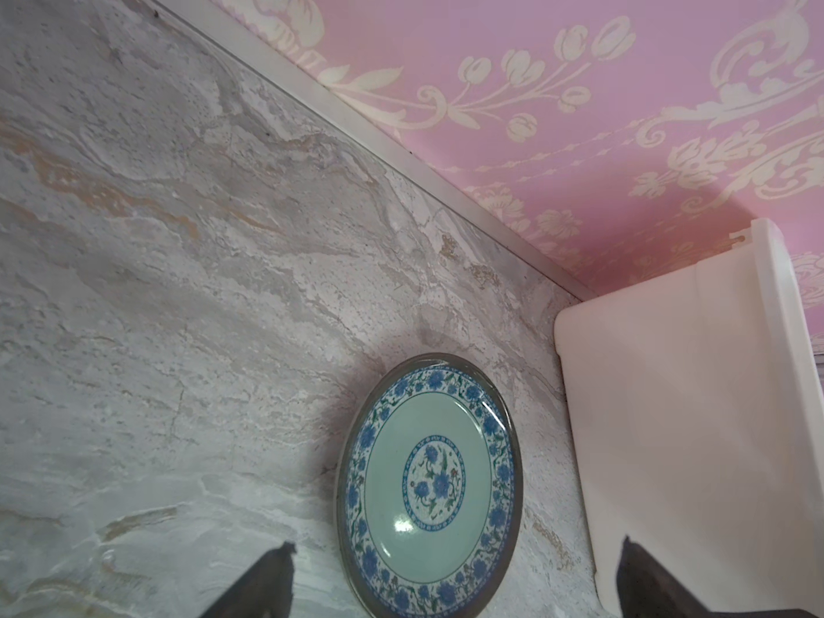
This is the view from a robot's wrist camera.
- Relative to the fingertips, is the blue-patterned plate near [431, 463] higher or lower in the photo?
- In the photo, the blue-patterned plate near [431, 463] appears higher than the fingertips.
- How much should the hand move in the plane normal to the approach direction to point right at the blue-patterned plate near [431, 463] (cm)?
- Move the gripper 1.3 centimeters left and 8.9 centimeters down.
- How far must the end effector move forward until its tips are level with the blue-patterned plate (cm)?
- Roughly 13.0 centimeters.
